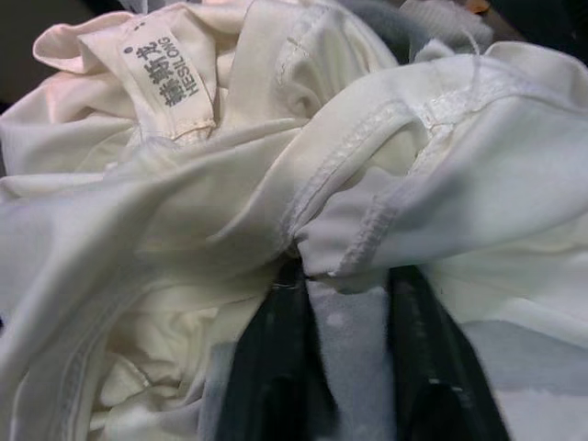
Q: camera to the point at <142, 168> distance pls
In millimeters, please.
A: 83
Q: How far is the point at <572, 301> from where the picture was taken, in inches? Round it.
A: 4
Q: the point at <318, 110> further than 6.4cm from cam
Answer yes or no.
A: yes
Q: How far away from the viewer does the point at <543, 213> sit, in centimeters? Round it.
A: 8
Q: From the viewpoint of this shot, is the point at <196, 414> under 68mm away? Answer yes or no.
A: no
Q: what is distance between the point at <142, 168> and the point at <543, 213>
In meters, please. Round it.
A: 0.09
